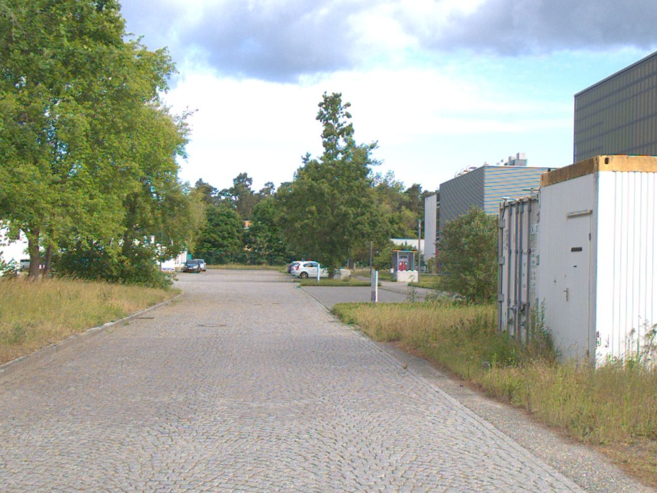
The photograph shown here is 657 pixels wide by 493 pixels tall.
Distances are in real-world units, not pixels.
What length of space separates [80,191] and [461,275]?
13930mm

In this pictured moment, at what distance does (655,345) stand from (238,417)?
5.28 meters

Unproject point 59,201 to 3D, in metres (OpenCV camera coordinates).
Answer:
(-8.26, -1.31, 26.59)

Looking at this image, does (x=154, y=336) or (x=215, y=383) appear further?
(x=154, y=336)

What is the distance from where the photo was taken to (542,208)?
44.0ft

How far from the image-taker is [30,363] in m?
13.3

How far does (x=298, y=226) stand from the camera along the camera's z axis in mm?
64212

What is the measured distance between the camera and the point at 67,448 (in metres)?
7.50

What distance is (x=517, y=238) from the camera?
589 inches

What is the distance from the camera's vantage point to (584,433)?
8.10 meters

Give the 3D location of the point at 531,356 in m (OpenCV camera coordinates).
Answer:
(2.88, 1.49, 12.53)

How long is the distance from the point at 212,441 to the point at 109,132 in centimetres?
2270

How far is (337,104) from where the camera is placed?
6689 cm

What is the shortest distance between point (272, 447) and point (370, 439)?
37.3 inches

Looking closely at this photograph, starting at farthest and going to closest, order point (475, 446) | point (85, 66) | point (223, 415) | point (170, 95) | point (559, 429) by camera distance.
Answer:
point (170, 95) > point (85, 66) > point (223, 415) > point (559, 429) > point (475, 446)

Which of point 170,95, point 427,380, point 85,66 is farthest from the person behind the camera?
point 170,95

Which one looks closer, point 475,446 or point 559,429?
point 475,446

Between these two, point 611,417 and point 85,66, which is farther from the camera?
point 85,66

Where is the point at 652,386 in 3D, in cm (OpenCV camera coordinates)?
(333, 137, 908)

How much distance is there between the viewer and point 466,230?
2843cm

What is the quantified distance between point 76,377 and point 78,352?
3989 millimetres

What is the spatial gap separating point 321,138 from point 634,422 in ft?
203

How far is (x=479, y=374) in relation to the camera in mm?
11937
